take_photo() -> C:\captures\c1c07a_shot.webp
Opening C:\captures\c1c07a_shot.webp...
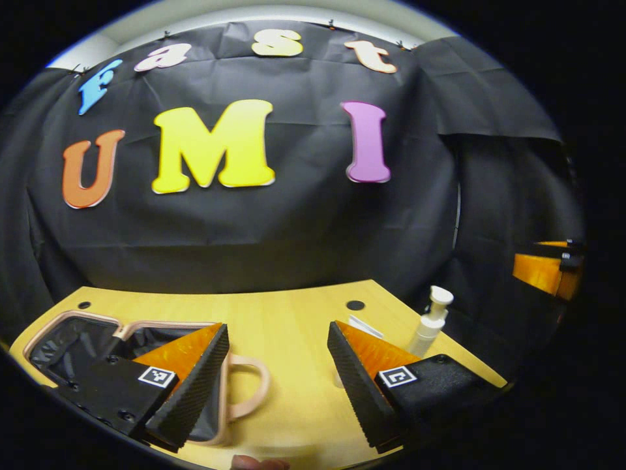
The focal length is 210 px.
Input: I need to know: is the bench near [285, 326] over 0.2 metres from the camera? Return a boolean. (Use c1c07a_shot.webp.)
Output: true
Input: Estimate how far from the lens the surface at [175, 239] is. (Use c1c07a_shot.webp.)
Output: 0.474 metres
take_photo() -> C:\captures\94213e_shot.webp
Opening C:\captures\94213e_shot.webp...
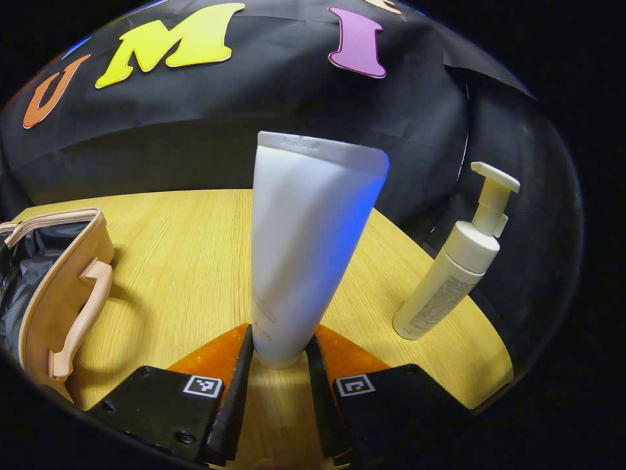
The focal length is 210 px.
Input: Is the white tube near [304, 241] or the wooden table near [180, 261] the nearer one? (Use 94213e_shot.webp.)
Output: the white tube
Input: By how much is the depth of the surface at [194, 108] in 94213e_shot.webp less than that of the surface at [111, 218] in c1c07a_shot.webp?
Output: 0.108 metres
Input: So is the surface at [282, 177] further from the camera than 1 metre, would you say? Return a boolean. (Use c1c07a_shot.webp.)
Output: false
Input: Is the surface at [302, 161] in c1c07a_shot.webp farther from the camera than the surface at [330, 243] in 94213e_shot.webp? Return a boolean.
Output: true
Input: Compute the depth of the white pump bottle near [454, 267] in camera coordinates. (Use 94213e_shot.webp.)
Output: 0.113 metres
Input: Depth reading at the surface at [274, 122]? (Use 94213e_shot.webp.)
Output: 0.360 metres
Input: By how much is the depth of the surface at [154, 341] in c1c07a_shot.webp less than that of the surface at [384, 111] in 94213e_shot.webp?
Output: 0.138 metres
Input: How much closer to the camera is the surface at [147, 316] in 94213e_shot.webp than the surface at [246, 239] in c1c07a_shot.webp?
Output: 0.399 metres
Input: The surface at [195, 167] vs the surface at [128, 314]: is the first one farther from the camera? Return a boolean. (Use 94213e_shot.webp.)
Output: true
